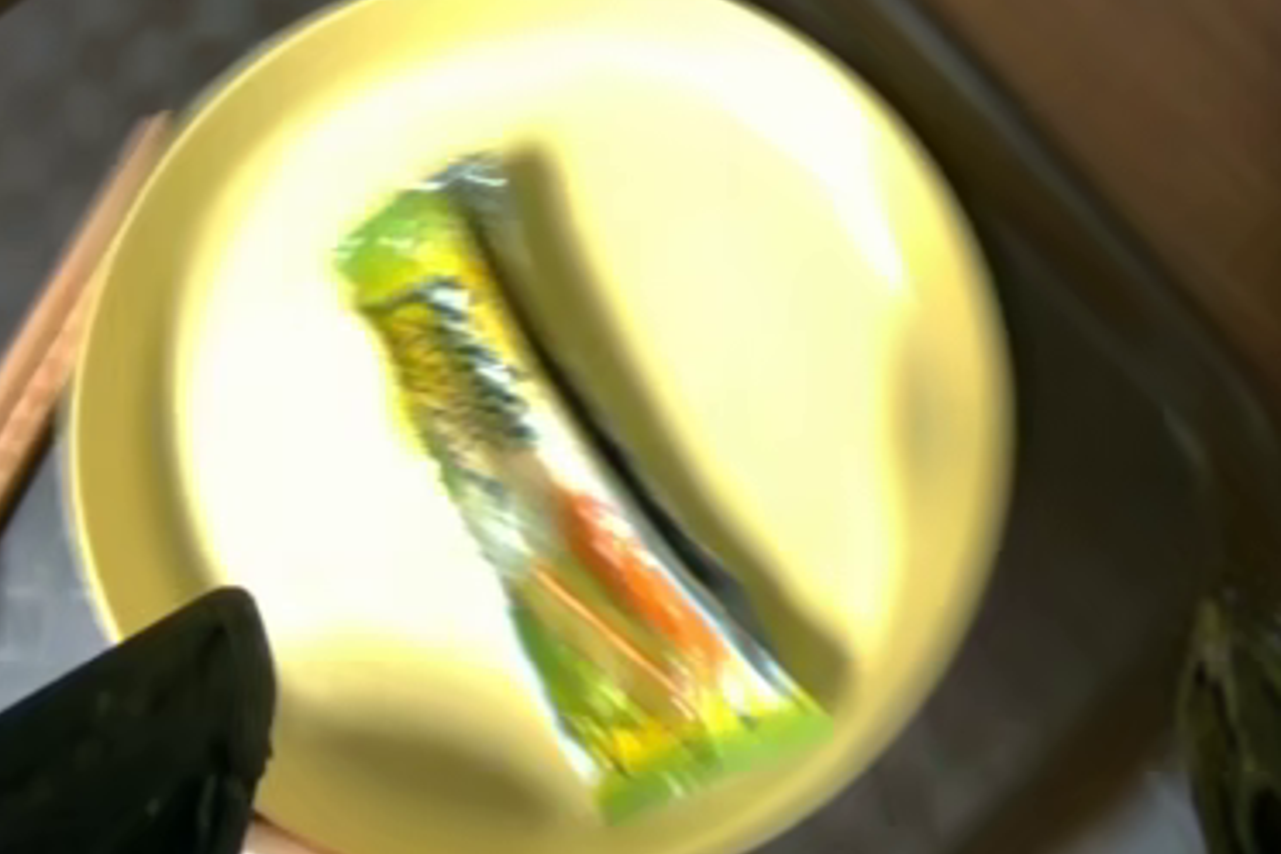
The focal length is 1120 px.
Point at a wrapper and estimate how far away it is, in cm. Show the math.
Pixel: (680, 707)
Edge pixels: (382, 209), (720, 777)
Apparent span = sqrt((720 - 382)**2 + (777 - 209)**2) = 661 px
Physical span ~ 13.5 cm
Depth = focal length * physical span / apparent span = 1120 * 13.5 / 661 = 22.9 cm
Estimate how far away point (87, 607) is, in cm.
22.9
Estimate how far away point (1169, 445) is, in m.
0.248
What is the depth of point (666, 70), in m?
0.243
